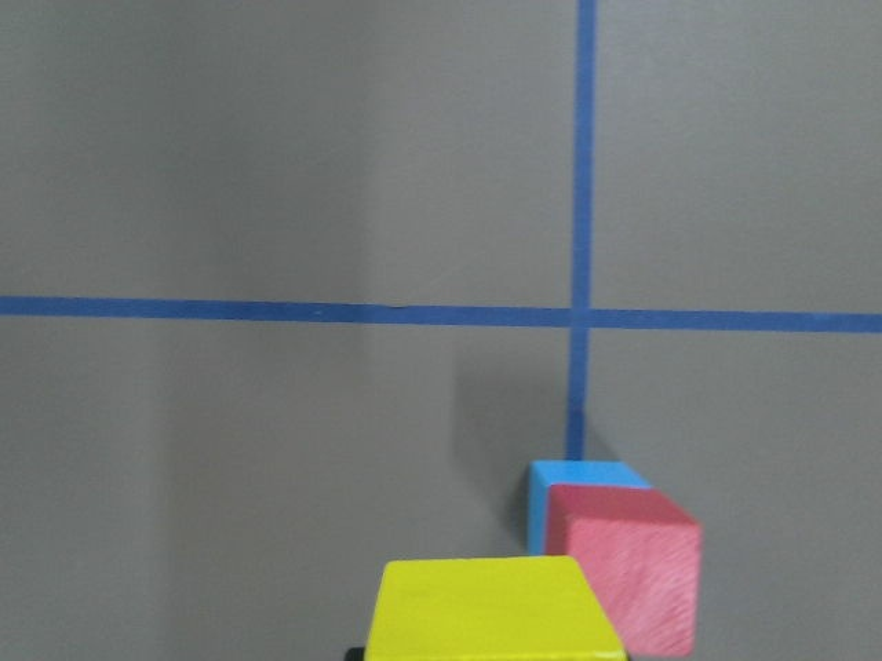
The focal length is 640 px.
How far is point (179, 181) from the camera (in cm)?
33.5
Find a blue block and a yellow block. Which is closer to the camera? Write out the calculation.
Blue block: pixel (546, 474), depth ≈ 30.7 cm
Yellow block: pixel (500, 609), depth ≈ 14.1 cm
Depths: 14.1 < 30.7
Answer: yellow block
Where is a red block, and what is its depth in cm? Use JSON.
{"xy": [636, 544], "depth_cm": 23.8}
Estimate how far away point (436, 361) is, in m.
0.337
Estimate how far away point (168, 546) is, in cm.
34.2
